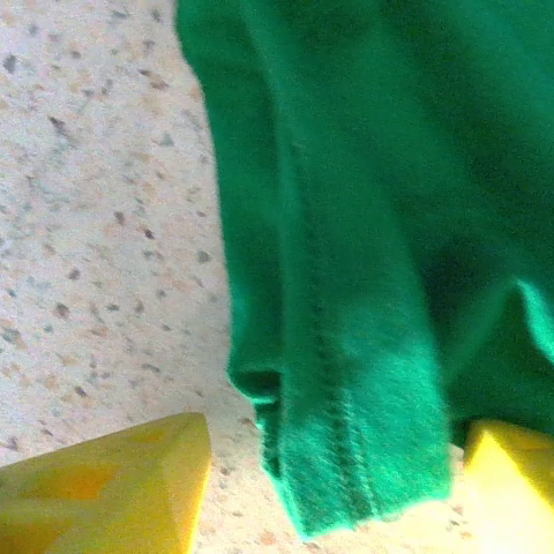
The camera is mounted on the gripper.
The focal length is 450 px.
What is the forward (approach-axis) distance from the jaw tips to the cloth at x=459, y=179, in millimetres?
25 mm
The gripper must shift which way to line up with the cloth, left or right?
right
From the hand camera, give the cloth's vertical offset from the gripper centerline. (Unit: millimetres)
up 49 mm
